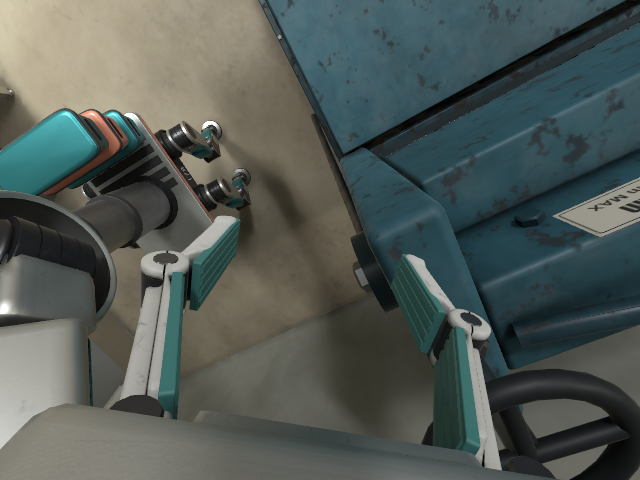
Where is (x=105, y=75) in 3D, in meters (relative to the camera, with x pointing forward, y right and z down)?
(1.429, -1.007, -0.772)

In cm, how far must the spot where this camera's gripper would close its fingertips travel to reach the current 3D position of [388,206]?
18.2

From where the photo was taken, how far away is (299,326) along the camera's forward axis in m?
1.952

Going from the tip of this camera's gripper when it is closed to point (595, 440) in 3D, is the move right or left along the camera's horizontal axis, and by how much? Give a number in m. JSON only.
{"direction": "right", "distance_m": 0.190}

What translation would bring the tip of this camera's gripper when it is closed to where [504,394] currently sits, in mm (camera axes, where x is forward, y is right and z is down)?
(21, 117, 84)

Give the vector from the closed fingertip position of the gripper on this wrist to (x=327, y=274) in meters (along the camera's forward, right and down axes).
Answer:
(1.650, 0.046, 0.192)

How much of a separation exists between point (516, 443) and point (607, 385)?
70 mm

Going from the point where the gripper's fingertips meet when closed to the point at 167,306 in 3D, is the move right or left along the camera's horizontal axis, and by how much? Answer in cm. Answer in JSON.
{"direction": "left", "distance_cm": 4.7}

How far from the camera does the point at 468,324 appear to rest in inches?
4.88

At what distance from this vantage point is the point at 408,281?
6.59 inches

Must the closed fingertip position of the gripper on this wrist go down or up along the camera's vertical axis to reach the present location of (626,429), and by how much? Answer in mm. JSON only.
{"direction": "down", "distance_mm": 113}

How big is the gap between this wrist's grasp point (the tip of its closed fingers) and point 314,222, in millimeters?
1530

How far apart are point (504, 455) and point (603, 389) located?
0.084 metres

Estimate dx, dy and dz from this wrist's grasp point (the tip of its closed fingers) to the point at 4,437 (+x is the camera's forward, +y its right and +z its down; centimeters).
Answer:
(5.3, -23.2, 13.2)

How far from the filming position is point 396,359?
4.412 ft

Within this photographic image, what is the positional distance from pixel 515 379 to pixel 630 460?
114 millimetres

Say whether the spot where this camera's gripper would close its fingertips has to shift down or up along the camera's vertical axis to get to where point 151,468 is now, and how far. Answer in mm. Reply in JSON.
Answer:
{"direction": "down", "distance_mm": 16}

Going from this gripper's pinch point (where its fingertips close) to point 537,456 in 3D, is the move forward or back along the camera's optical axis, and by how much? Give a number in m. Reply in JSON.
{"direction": "forward", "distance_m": 0.045}

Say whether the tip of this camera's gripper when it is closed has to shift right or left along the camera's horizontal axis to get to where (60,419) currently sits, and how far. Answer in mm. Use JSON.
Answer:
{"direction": "left", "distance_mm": 36}

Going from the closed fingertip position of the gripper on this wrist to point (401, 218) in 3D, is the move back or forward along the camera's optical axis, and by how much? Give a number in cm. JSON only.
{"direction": "forward", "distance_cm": 11.9}
